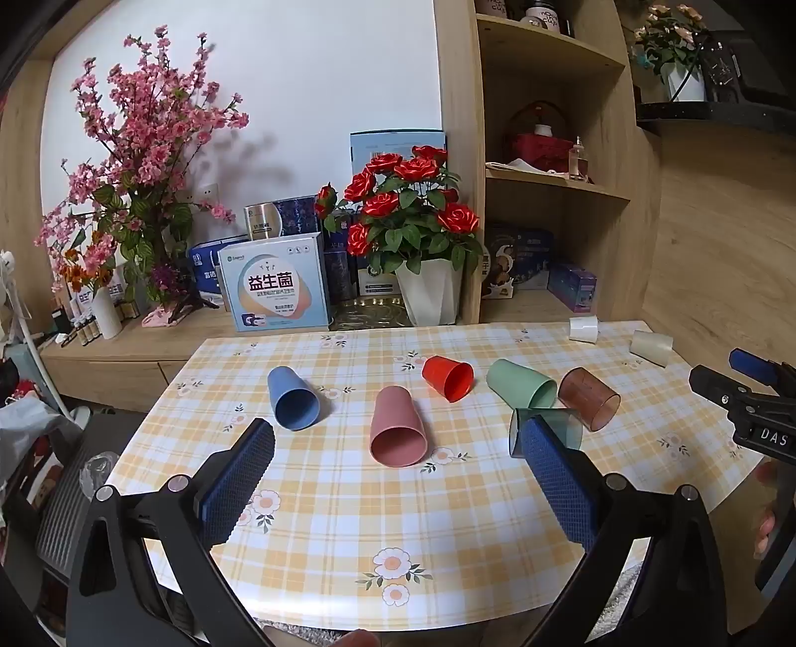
Question: I need the actual distance from the pink cup at pixel [399, 443] to the green cup at pixel [521, 387], not the on-screen one.
Answer: 19.3 cm

Question: how wide would u say the pink cup at pixel [399, 443] is
Answer: 6.2 cm

Question: How far away from the viewer does the blue cup at pixel [297, 405] sit?
Answer: 45.9 cm

Question: depth of the red cup at pixel [448, 374]
Answer: 45.4 cm

